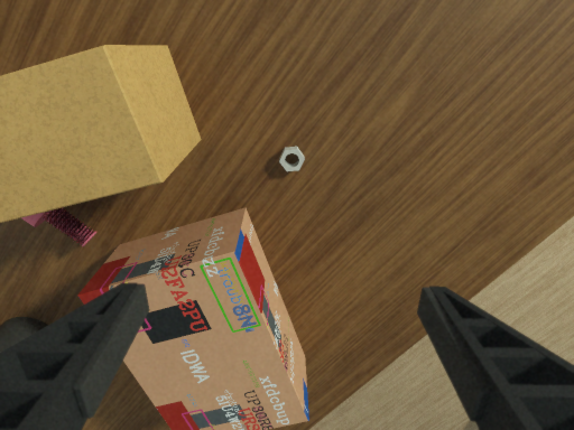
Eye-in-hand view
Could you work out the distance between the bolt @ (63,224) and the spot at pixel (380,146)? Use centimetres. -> Roughly 24.3 cm
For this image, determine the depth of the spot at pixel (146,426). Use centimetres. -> Roughly 39.8 cm
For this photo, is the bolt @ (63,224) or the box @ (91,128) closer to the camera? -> The box
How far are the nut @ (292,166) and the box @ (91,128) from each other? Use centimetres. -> Roughly 13.7 cm
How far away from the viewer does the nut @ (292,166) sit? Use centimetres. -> Roughly 26.6 cm
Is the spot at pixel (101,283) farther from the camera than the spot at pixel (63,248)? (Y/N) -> N
